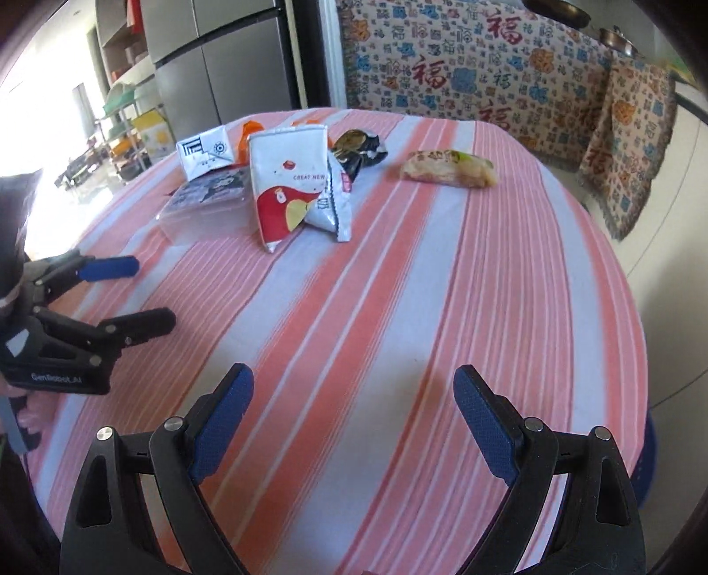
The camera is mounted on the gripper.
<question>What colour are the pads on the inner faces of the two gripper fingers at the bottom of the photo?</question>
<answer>Dark blue</answer>
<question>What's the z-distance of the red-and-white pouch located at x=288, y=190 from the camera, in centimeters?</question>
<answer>From the lens, the red-and-white pouch located at x=288, y=190 is about 16.3 cm away.</answer>
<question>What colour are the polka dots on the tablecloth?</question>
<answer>No polka dots; it's striped</answer>
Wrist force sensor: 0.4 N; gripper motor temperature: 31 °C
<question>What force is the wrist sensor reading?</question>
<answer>0.4 N</answer>
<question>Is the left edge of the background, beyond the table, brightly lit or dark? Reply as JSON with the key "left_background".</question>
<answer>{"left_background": "brightly lit"}</answer>
